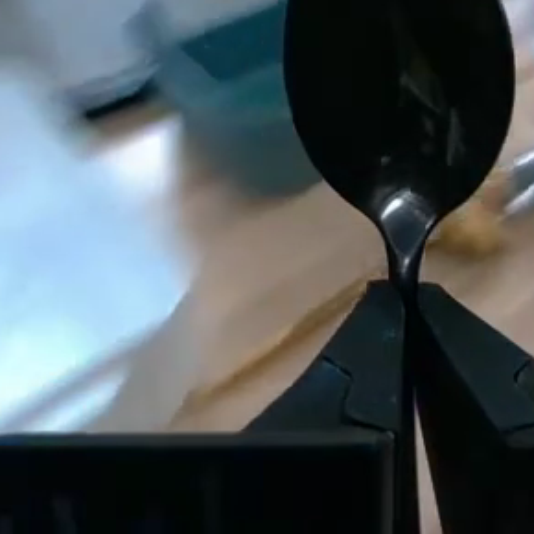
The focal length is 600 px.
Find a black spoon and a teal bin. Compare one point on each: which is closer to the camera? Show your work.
Black spoon: at (398, 56), depth ≈ 10.9 cm
Teal bin: at (234, 122), depth ≈ 32.7 cm
Comparison: 10.9 < 32.7
Closer: black spoon
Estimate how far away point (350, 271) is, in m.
0.332
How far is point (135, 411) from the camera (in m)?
0.251
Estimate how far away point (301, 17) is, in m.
0.111
